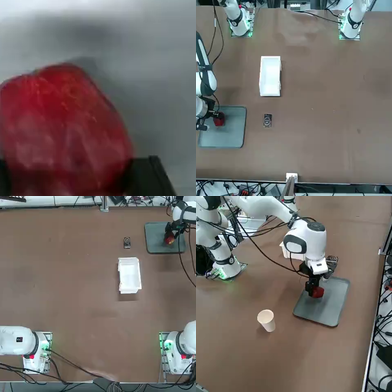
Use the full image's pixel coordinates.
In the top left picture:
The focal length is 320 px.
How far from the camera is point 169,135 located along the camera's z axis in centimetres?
22.9

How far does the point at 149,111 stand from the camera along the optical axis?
22.4 centimetres

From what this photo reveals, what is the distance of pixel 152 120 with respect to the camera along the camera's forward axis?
8.89 inches

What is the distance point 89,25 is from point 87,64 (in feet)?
0.084

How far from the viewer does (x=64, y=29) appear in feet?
0.673

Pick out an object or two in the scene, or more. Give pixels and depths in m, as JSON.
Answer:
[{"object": "small dark-red apple", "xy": [62, 149], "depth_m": 0.126}]

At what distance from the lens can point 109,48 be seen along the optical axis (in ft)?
0.690

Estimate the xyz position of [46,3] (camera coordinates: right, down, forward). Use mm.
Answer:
(-33, -60, 200)

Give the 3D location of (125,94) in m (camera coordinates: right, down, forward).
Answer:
(0.018, -0.003, 0.219)

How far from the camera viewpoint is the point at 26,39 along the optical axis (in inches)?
8.10

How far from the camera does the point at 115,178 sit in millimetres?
135

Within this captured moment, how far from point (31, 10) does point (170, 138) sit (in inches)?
5.09

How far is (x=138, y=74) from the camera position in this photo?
0.709 ft
